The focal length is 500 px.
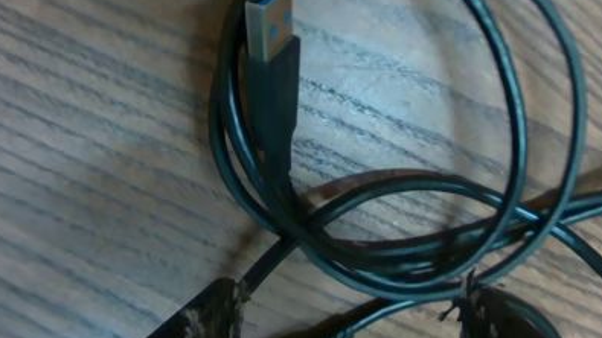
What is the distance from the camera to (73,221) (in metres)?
0.142

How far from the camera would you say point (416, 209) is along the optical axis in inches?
6.17

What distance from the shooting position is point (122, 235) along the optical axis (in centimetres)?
14.5

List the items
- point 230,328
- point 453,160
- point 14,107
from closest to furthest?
point 230,328
point 14,107
point 453,160

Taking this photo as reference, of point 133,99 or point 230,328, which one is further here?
point 133,99

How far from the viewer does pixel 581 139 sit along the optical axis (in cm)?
15.7

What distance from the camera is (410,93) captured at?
0.491ft

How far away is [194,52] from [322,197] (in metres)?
0.056

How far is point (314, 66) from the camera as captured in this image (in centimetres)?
14.4

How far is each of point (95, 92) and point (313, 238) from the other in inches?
2.79

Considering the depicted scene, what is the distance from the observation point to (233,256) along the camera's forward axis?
15.0 cm

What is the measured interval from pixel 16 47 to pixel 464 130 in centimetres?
12.8

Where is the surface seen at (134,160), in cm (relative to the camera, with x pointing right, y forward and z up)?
(-4.5, 14.2, 0.3)

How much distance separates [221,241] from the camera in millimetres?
149

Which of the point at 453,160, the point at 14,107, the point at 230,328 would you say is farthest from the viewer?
the point at 453,160

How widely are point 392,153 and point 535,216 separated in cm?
5.4

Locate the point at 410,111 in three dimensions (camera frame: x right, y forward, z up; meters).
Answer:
(0.034, 0.151, 0.018)

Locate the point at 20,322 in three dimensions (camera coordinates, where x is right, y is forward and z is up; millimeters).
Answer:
(-75, 145, -41)

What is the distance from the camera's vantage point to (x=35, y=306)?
145mm

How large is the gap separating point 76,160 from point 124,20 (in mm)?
39

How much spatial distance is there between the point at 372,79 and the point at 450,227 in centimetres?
5.5

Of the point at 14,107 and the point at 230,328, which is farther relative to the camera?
the point at 14,107
